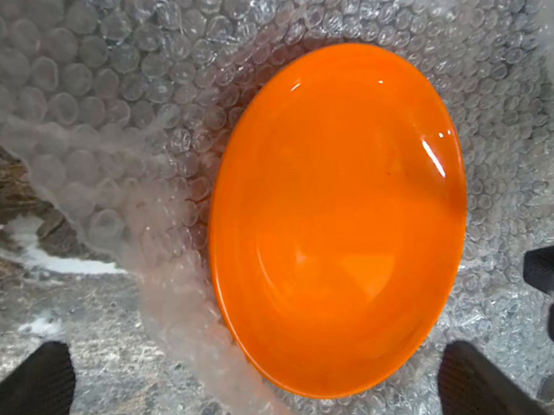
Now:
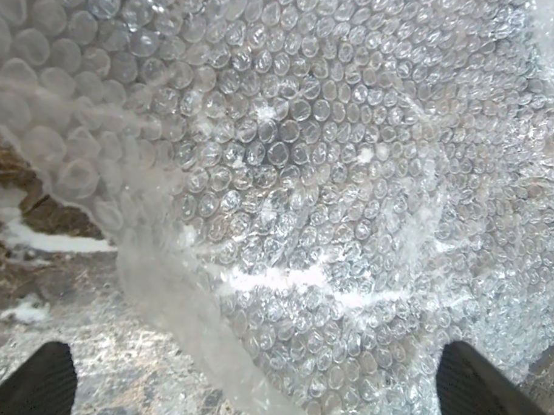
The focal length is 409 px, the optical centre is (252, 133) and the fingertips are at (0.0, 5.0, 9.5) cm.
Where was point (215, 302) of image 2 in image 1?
[216, 321]
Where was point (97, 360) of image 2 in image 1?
[103, 371]
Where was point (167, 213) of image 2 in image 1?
[173, 239]
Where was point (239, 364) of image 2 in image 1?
[241, 379]
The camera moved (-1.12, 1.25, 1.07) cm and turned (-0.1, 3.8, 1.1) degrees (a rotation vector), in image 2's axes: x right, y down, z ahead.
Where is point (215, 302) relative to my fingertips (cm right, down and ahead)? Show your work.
Same point in image 1: (216, 321)
Lens distortion: small
Without the rotation = (216, 321) rotated by (0.1, -3.8, -1.1) degrees = (192, 323)
Parallax in x = 192 − 215 = -23 px
Pixels from centre = 192 − 252 = -60 px
Depth = (focal length × move right − pixels from centre × move ahead) / parallax = (409 × (-1.12) − (-60) × 1.07) / (-23) = (-458.08 − (-64.2)) / (-23) = -393.88 / (-23) = 17.1 cm
Right of the camera ≈ -1.5 cm
Down from the camera ≈ 6.6 cm
From the fingertips = (right, down, depth) − fingertips = (-1.5, 6.6, 17.1) − (0.0, 5.0, 9.5) = (-1.5, 1.6, 7.6) cm
Between the fingers? no
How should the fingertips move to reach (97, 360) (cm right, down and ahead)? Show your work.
Same point in image 1: (103, 371)
Lens distortion: small
Without the rotation = (103, 371) rotated by (0.1, -3.8, -1.1) degrees = (76, 380)
Parallax in x = 76 − 97 = -21 px
Pixels from centre = 76 − 252 = -176 px
Depth = (focal length × move right − pixels from centre × move ahead) / parallax = (409 × (-1.12) − (-176) × 1.07) / (-21) = (-458.08 − (-188.32)) / (-21) = -269.76 / (-21) = 12.8 cm
Right of the camera ≈ -4.9 cm
Down from the camera ≈ 6.6 cm
From the fingertips = (right, down, depth) − fingertips = (-4.9, 6.6, 12.8) − (0.0, 5.0, 9.5) = (-4.9, 1.6, 3.3) cm
Between the fingers? no
